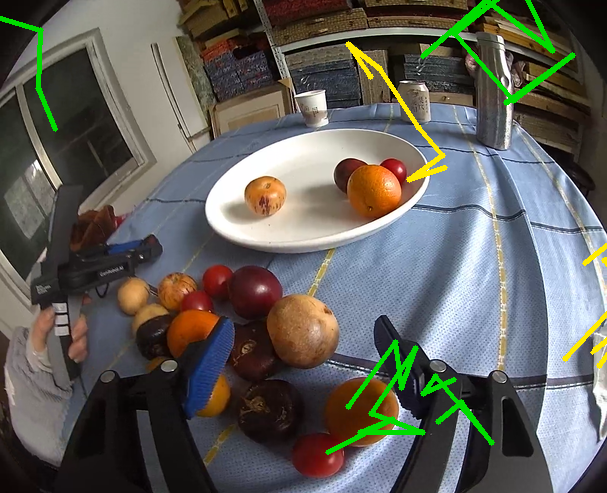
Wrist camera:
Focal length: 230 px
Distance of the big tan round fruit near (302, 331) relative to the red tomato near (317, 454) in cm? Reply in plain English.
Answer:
Straight-line distance, the red tomato near (317, 454) to the big tan round fruit near (302, 331): 6.6 cm.
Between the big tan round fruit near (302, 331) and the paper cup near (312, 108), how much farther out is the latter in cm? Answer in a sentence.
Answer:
The paper cup near (312, 108) is farther from the camera than the big tan round fruit near (302, 331) by 32.0 cm.
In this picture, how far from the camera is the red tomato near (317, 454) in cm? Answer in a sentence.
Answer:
Measured from the camera, the red tomato near (317, 454) is 8.3 cm away.
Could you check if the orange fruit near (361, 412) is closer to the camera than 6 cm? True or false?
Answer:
false
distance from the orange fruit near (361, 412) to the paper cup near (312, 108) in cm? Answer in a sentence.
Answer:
Measured point to point, the orange fruit near (361, 412) and the paper cup near (312, 108) are 53.1 cm apart.
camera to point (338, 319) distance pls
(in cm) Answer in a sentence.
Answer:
The distance between the camera and point (338, 319) comes out to 15.8 cm.
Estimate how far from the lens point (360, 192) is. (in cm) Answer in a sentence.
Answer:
Point (360, 192) is at a depth of 18.2 cm.
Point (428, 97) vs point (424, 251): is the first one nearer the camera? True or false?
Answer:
false
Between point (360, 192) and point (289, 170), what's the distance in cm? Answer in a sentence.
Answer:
The vector from point (360, 192) to point (289, 170) has a length of 16.8 cm.
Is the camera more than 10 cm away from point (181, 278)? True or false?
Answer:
true
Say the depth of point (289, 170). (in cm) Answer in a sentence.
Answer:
The distance between the lens and point (289, 170) is 31.8 cm.
